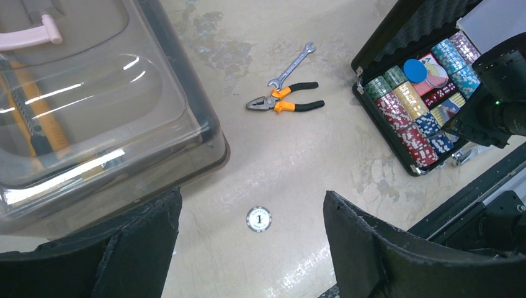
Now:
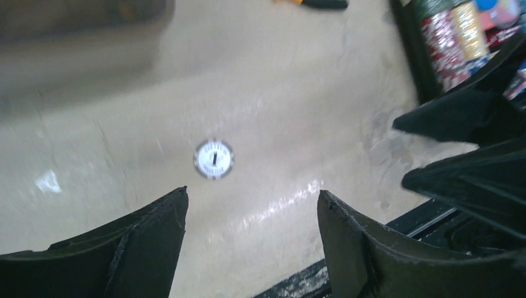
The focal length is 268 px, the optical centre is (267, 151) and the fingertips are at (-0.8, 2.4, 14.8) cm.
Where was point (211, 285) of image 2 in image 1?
out of view
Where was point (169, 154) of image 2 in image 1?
[232, 221]
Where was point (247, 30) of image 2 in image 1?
[264, 135]
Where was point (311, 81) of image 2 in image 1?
[311, 155]
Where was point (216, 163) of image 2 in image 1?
[260, 221]
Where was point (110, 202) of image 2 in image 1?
[203, 256]
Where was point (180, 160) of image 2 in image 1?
[239, 223]
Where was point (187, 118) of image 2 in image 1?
[239, 197]
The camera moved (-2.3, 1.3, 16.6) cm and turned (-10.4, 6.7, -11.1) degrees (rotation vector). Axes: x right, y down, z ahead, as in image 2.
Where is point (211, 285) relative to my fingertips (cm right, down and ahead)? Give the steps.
In image 1: out of view, so can't triangulate
Depth by eye ~ 26.8 cm
Right of the camera ~ -5.6 cm
Down from the camera ~ 13.6 cm
From the fingertips = (right, down, depth) - fingertips = (-5.6, 13.6, 26.8) - (-0.8, 2.4, 14.8) = (-4.8, 11.2, 12.0) cm
Between the fingers? no
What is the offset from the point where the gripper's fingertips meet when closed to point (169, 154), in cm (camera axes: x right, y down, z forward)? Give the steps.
In image 1: (232, 221)
Lens distortion: small
With the camera's turn undone = (232, 221) rotated by (10.4, -6.7, 11.1) degrees = (193, 161)
Parallax in x = 193 - 169 = 24 px
Pixels from centre = 193 - 267 = -74 px
Depth = (focal length * move right - pixels from centre * move ahead) / parallax = (268 * (-2.3) - (-74) * 16.6) / 24 = (-616.4 - (-1228.4)) / 24 = 612 / 24 = 25.5 cm
Right of the camera = (x - centre x) * depth / focal length = (169 - 267) * 25.5 / 268 = -9.3 cm
Down from the camera = (y - centre y) * depth / focal length = (154 - 151) * 25.5 / 268 = 0.3 cm
From the fingertips = (right, down, depth) - fingertips = (-9.3, 0.3, 25.5) - (-0.8, 2.4, 14.8) = (-8.5, -2.1, 10.7) cm
Between the fingers? no
